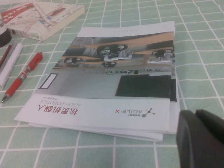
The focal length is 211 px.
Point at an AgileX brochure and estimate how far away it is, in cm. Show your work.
Pixel: (119, 80)
Edge pixels: (38, 88), (175, 80)
Span in the image = sqrt((175 - 38)**2 + (88 - 80)**2) = 137 px
True span ~ 21.8 cm
Depth = focal length * true span / span in the image = 211 * 21.8 / 137 = 33.6 cm
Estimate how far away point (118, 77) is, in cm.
34.4
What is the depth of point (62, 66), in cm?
38.6
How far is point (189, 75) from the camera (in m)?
0.34
